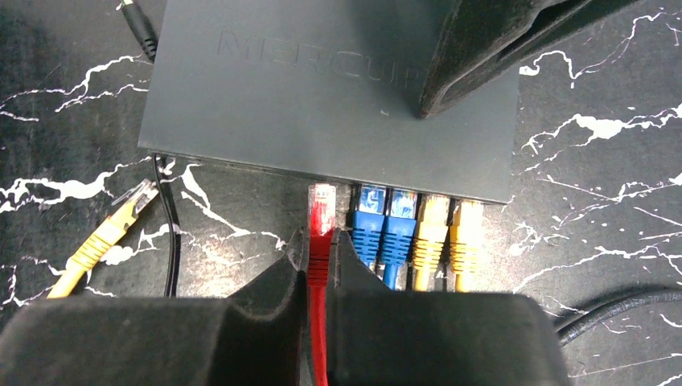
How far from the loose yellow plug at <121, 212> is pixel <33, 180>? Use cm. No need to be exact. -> 5 cm
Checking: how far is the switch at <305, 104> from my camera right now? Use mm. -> 147 mm
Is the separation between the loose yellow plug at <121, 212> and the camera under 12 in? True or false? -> true
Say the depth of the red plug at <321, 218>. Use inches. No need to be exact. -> 6 in
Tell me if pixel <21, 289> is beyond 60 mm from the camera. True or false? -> true
